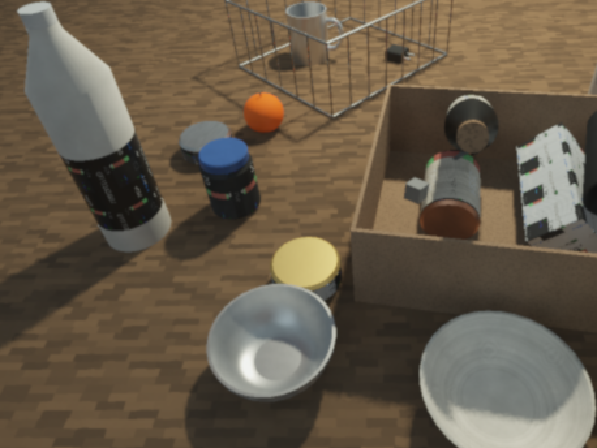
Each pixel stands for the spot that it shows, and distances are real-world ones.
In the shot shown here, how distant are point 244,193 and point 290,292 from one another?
7.12 inches

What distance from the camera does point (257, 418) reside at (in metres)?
0.500

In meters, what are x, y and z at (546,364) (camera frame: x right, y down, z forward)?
(0.248, 0.140, 0.476)

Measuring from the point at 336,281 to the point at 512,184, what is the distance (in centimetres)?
31.2

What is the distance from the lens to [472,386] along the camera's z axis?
19.20 inches

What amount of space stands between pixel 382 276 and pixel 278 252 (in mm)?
137

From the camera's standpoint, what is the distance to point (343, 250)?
0.642 meters

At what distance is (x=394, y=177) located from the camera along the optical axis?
0.728 meters

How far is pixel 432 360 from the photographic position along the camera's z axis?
48.3 centimetres

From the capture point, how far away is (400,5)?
47.14 inches

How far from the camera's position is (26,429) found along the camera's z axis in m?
0.527

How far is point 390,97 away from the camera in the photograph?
2.308 feet

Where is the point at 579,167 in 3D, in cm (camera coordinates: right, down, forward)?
(35.1, -7.0, 58.1)
